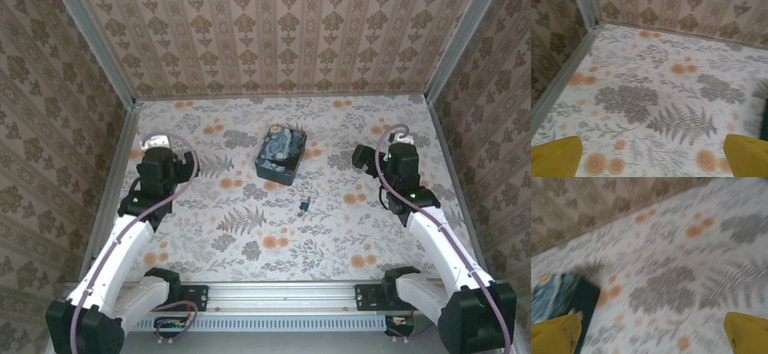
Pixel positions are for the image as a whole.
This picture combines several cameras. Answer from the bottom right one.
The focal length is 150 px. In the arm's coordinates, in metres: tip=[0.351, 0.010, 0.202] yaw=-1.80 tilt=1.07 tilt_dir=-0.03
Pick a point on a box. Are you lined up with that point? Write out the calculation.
Box: pixel (556, 294)
Going straight down, the gripper lands at: (689, 345)
Offset right in the image ~ -0.248 m
Offset up in the image ~ 0.097 m
Image right, in the arm's axes = (cos(yaw), sin(yaw)) = (cos(-1.80), sin(-1.80)) = (-0.227, -0.974)
Image up, in the arm's axes = (-sin(yaw), cos(yaw)) = (0.974, -0.227)
Move = offset right * image right + offset up * image up = -0.248 * (-0.227, -0.974) + 0.097 * (0.974, -0.227) = (0.151, 0.220) m
Goal = tip + move = (0.351, 0.010) + (0.151, 0.220) = (0.502, 0.230) m
Length of the move = sqrt(0.151**2 + 0.220**2) = 0.267 m
Lined up (within 0.02 m)? 0.267 >= 0.02, so no
